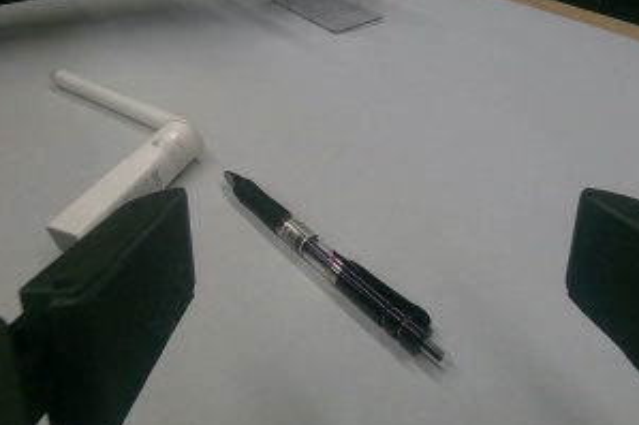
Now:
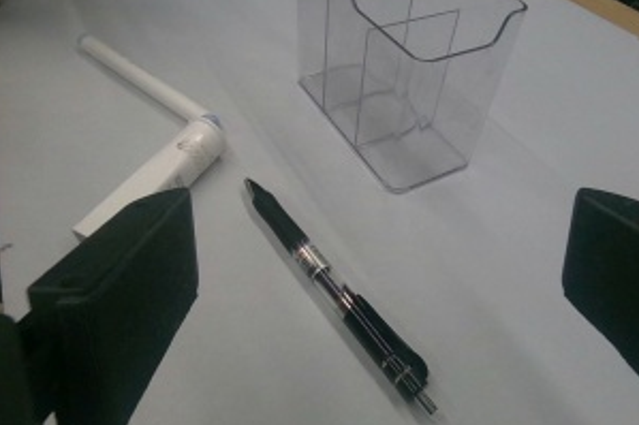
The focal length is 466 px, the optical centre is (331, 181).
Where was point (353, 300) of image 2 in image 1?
[344, 262]
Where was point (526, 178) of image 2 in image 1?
[505, 145]
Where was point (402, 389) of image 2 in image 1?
[406, 339]
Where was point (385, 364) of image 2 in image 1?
[385, 317]
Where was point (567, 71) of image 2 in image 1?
[529, 56]
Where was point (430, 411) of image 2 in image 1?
[438, 356]
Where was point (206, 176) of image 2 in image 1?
[185, 174]
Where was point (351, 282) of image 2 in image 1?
[340, 249]
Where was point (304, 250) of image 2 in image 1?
[289, 224]
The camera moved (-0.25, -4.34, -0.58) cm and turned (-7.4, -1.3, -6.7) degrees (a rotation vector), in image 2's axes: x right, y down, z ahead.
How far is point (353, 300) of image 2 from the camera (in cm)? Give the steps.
Match in image 1: (344, 262)
Lens distortion: small
Corrected for the turn = (344, 262) rotated by (7.4, 1.3, 6.7) degrees = (348, 203)
Disparity in y = 203 - 300 = -97 px
Pixels from centre = 203 - 181 = 22 px
Depth = (focal length · move down - pixels from centre · move ahead) / disparity = (466 · (-4.34) - 22 · (-0.58)) / (-97) = (-2022.44 - (-12.76)) / (-97) = -2009.68 / (-97) = 20.7 cm
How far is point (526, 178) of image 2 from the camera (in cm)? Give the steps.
Match in image 1: (505, 145)
Lens distortion: small
Corrected for the turn = (505, 145) rotated by (7.4, 1.3, 6.7) degrees = (527, 105)
Disparity in y = 105 - 178 = -73 px
Pixels from centre = 105 - 181 = -76 px
Depth = (focal length · move down - pixels from centre · move ahead) / disparity = (466 · (-4.34) - (-76) · (-0.58)) / (-73) = (-2022.44 - 44.08) / (-73) = -2066.52 / (-73) = 28.3 cm
